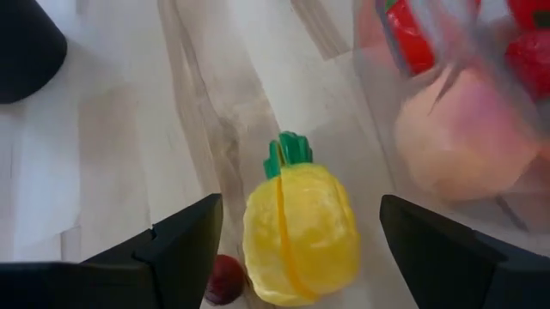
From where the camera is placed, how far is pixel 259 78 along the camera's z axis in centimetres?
18.6

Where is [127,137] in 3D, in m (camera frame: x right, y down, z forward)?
(-0.100, -0.013, 0.185)

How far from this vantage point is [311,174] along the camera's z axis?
11.5cm

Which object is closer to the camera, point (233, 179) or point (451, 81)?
point (451, 81)

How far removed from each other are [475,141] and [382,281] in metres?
0.072

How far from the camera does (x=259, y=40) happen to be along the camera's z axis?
0.200 m

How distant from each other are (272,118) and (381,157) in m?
0.067

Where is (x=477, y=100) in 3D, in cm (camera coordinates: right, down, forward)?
(8.1, -2.3, 11.1)

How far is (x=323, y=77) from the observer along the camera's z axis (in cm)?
17.7

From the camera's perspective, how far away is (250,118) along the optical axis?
0.574 feet

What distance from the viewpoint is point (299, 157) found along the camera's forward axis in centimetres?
13.1

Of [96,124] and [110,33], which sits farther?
[110,33]

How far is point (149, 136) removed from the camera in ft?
0.599

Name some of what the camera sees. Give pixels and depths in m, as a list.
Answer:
- pineapple [300,233]: 0.100 m

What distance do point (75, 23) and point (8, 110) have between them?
9.3 cm

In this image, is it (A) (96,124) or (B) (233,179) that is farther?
(A) (96,124)

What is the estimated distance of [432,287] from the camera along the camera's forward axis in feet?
0.253

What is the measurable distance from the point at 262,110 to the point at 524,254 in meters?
0.140
